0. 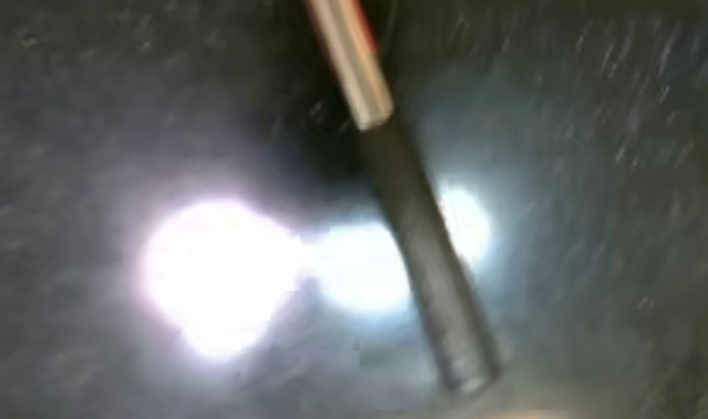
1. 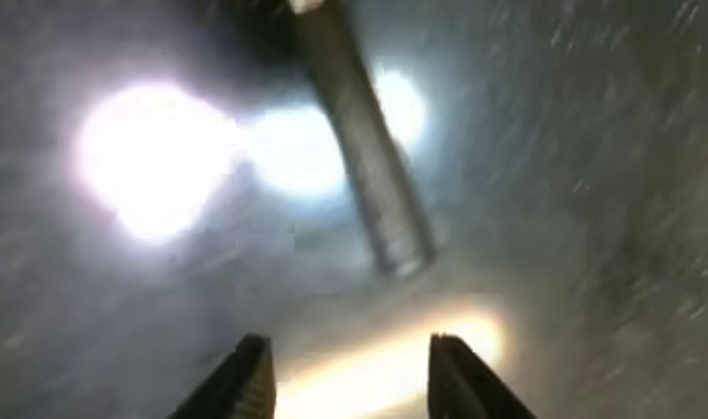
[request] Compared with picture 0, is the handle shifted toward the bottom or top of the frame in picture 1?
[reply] top
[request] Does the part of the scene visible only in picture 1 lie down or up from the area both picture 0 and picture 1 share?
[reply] down
